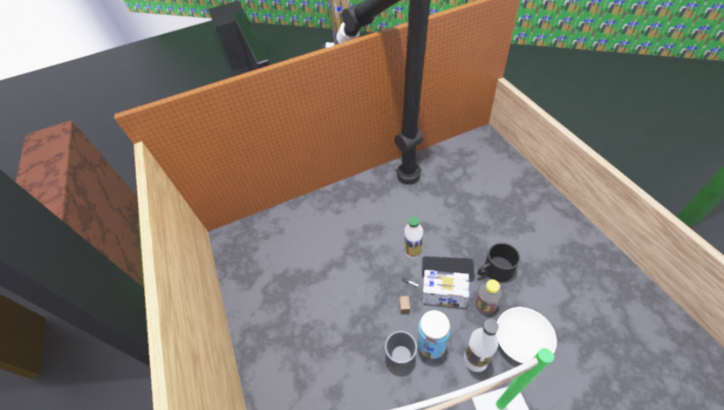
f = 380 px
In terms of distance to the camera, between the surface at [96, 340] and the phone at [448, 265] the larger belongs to the surface at [96, 340].
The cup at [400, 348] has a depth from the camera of 100.1 cm.
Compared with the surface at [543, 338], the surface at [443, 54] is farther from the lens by 20.5 cm.
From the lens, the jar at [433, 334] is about 87.2 cm away.
